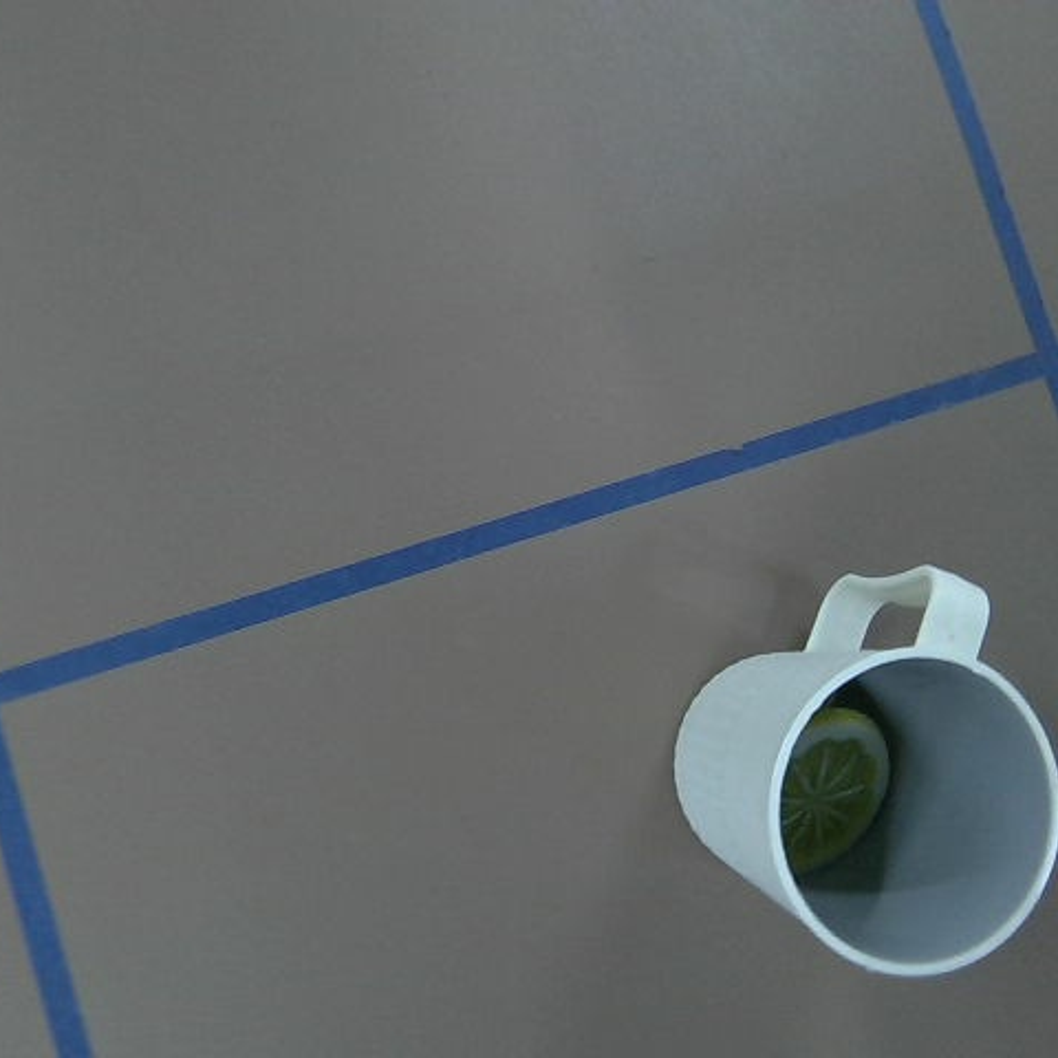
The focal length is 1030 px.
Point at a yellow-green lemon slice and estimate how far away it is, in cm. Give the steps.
Pixel: (834, 785)
Endpoints: (804, 876), (859, 713)
Span in pixels = √((859 - 804)² + (876 - 713)²) = 172 px
Real span ≈ 5.9 cm
Depth = focal length · real span / span in pixels = 1030 · 5.9 / 172 = 35.3 cm
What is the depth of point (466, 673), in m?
0.35
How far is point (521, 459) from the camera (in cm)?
36.2
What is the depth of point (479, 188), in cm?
37.0
